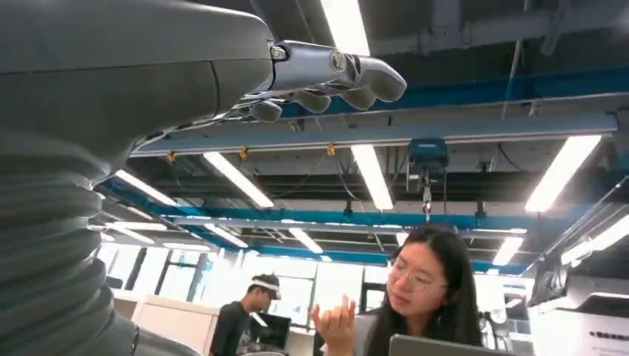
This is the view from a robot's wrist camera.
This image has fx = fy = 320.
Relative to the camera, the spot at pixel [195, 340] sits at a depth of 662 mm.
